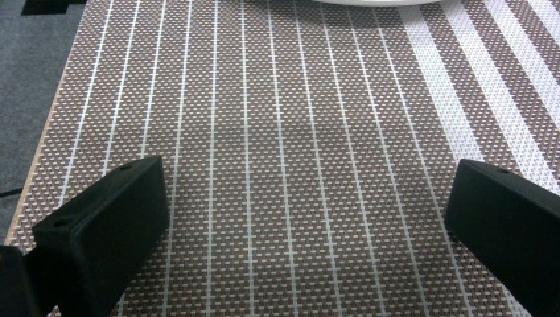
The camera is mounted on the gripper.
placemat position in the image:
column 291, row 164
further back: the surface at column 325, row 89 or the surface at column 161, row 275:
surface at column 325, row 89
